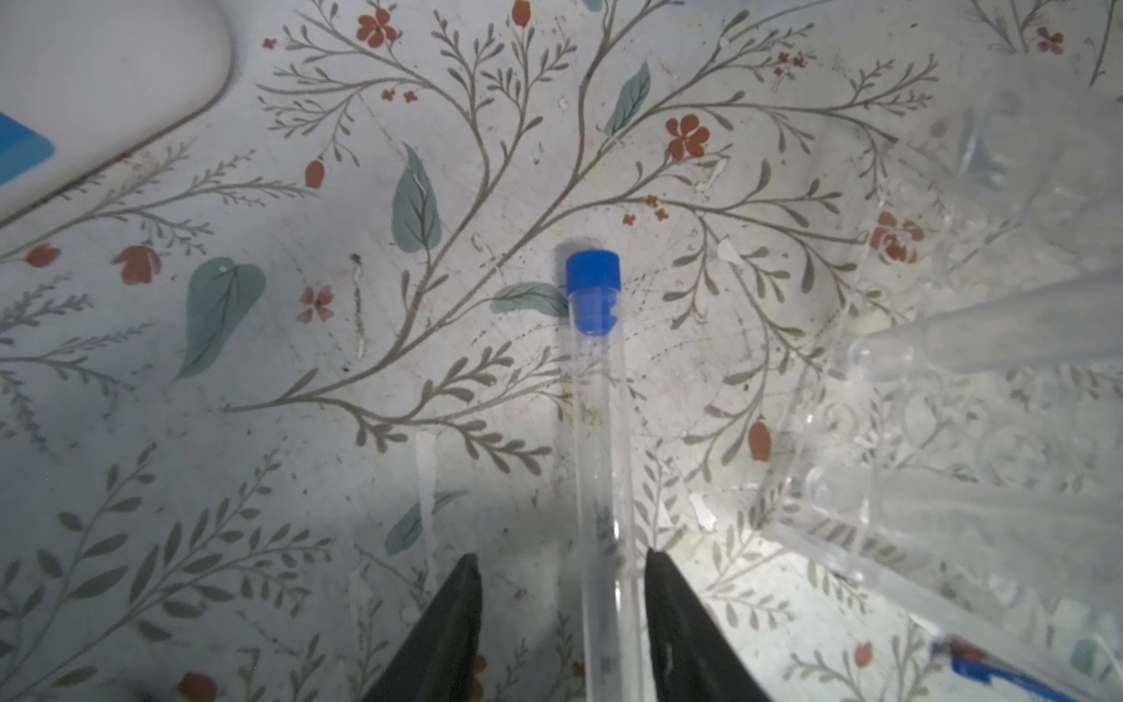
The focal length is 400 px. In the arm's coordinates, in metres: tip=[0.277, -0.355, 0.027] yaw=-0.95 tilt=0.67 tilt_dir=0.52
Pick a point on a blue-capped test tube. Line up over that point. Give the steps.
Blue-capped test tube: at (602, 405)
Going straight down, the gripper lands at: (555, 562)
Error right in the image ≈ 0.014 m
Error up in the image ≈ 0.040 m
Image right, in the arm's axes = (cos(yaw), sin(yaw)) = (cos(-0.95), sin(-0.95)) = (0.582, -0.813)
Image up, in the arm's axes = (-sin(yaw), cos(yaw)) = (0.813, 0.582)
Move = error right * image right + error up * image up = 0.014 * (0.582, -0.813) + 0.040 * (0.813, 0.582) = (0.041, 0.012) m
New position = tip + move = (0.277, -0.355) + (0.041, 0.012) = (0.318, -0.343) m
Length of the move = sqrt(0.041^2 + 0.012^2) = 0.043 m
Lined up before the move (within 0.02 m)? 0.043 >= 0.02, so no
